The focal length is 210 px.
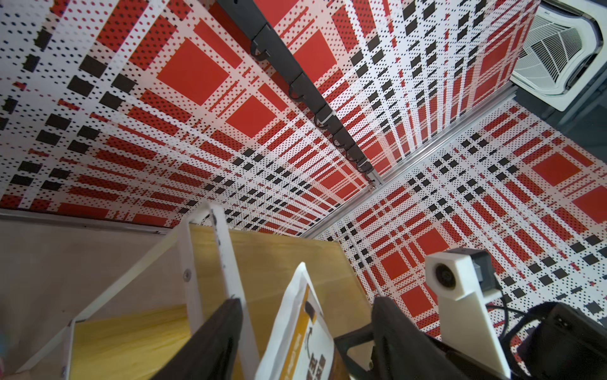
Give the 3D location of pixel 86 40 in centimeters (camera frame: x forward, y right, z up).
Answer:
(23.7, -24.5, 15.3)

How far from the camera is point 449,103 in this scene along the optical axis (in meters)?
0.616

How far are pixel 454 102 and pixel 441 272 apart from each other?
2.007 feet

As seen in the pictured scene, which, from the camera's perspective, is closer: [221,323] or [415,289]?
[221,323]

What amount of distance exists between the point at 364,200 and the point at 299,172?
35.0 cm

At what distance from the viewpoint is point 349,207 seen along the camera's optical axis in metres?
0.852

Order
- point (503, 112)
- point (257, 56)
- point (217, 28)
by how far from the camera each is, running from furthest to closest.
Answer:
point (503, 112), point (217, 28), point (257, 56)

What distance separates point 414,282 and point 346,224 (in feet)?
0.973

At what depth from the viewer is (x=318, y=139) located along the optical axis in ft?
1.685

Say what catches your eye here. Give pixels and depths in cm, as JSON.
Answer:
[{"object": "white ceiling vent", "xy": [555, 55], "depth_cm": 168.4}]

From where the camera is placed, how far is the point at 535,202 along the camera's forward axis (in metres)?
0.595

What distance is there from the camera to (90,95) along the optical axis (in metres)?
0.279

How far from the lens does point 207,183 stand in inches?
19.61

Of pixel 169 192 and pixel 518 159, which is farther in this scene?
pixel 518 159

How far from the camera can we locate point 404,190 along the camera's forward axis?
778 millimetres

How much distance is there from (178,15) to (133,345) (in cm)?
34.1

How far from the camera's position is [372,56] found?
0.389 metres

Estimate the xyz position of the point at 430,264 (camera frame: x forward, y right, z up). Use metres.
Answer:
(0.197, 0.114, -0.066)
